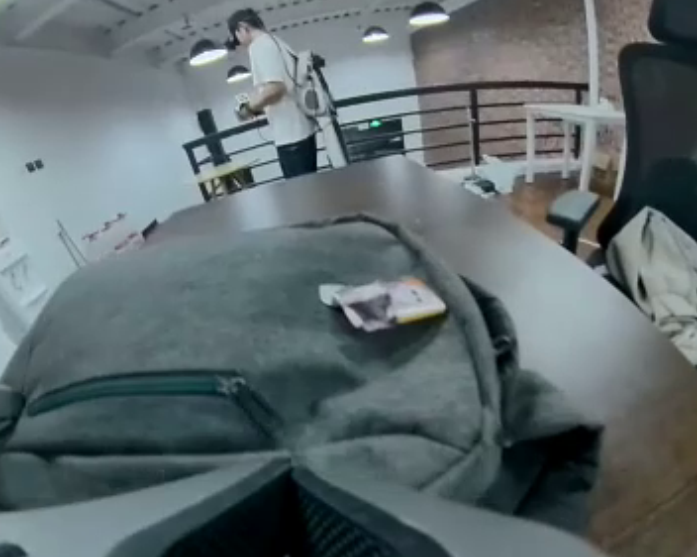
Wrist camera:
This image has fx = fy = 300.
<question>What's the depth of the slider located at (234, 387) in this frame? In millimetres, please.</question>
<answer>Roughly 136 mm</answer>
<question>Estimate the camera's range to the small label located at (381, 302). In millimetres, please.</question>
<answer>Roughly 196 mm</answer>
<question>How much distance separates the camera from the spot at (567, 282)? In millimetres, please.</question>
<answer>Roughly 302 mm</answer>
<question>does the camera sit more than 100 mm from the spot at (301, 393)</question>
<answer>Yes</answer>
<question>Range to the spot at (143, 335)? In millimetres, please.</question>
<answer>Roughly 144 mm</answer>
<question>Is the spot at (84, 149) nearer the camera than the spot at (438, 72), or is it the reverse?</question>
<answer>The spot at (84, 149)</answer>
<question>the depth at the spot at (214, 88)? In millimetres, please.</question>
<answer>Roughly 4567 mm</answer>
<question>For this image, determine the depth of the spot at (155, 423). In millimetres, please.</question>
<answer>Roughly 111 mm</answer>
